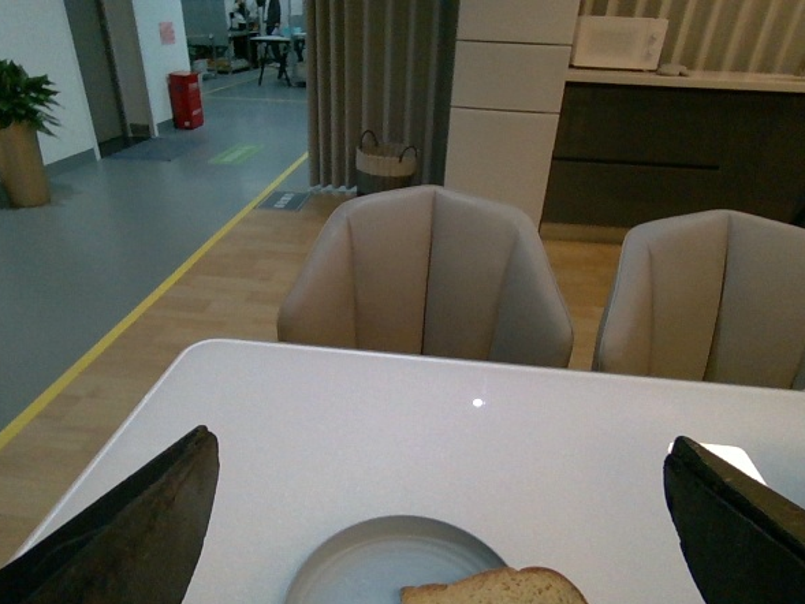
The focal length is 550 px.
(1) Test item: indicate whether the plate seen at (342, 595) is located left or right of the gripper.
a. right
b. left
Solution: b.
(2) Determine, in the wrist camera frame, whether the TCP must shift up or down to point straight at the plate seen at (342, 595).
a. up
b. down
Solution: b.
(3) What forward distance along the gripper's axis separates the fingertips from the plate seen at (342, 595)?
a. 13.3 cm
b. 21.0 cm
Solution: b.
